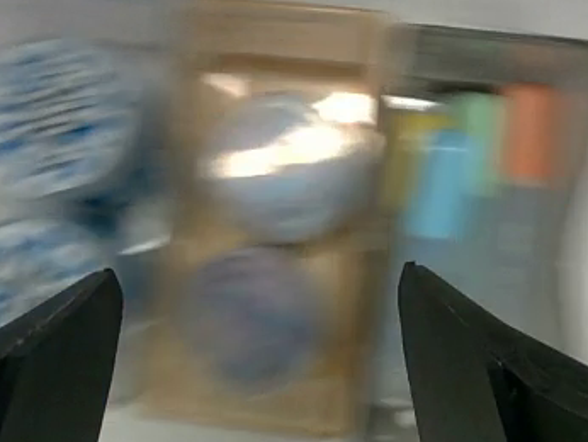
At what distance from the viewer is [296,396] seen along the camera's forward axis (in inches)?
10.21

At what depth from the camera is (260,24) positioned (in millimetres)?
262

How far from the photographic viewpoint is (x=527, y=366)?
91mm

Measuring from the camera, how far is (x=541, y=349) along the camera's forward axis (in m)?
0.098

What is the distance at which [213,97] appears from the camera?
0.267 metres

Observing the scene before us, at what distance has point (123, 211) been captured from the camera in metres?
0.259

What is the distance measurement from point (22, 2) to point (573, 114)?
26.5 centimetres

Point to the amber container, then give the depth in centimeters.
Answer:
(264, 402), 26.0 centimeters

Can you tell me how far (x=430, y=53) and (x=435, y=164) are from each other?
44mm

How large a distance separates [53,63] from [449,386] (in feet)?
0.682

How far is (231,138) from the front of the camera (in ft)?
0.881

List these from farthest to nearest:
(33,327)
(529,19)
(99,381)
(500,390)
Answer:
(529,19) > (99,381) > (33,327) > (500,390)

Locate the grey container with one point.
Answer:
[508,267]

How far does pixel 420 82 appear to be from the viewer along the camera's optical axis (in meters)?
0.265

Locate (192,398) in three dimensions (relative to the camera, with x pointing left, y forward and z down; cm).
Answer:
(3.9, 26.1, 6.8)

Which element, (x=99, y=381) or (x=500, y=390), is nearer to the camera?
(x=500, y=390)

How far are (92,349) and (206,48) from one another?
163mm

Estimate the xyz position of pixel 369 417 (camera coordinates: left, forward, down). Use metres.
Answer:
(-0.028, 0.257, 0.074)

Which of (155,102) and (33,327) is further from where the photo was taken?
(155,102)
